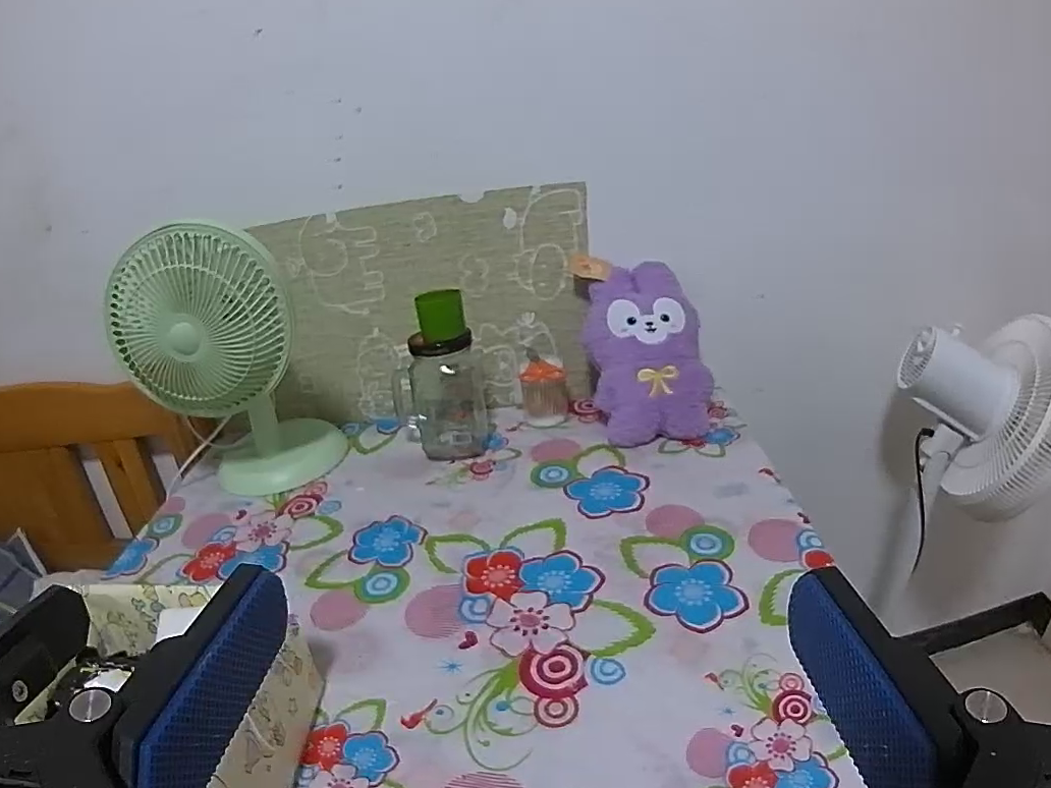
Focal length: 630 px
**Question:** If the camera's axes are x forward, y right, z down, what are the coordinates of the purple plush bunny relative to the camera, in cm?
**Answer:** (69.3, 12.6, -4.5)

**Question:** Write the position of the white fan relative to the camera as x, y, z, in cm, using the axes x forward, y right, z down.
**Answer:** (63.9, 59.8, 2.6)

